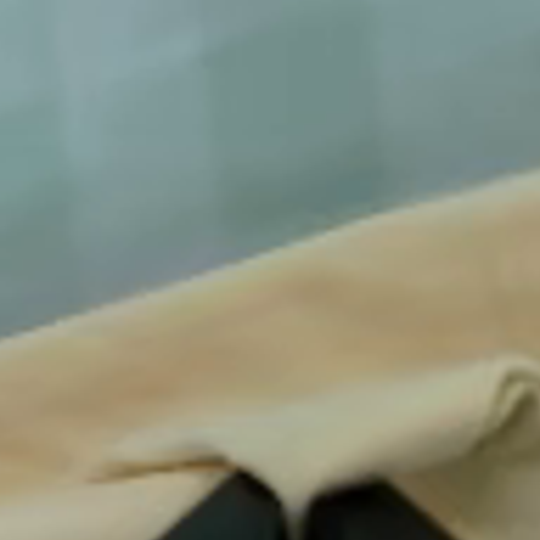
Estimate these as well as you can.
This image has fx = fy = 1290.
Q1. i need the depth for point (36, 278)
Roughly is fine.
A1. 30 cm

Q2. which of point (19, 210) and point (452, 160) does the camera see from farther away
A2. Point (19, 210)

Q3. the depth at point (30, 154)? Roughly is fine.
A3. 30 cm

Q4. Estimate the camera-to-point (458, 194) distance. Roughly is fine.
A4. 24 cm

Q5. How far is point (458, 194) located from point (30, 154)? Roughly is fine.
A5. 11 cm

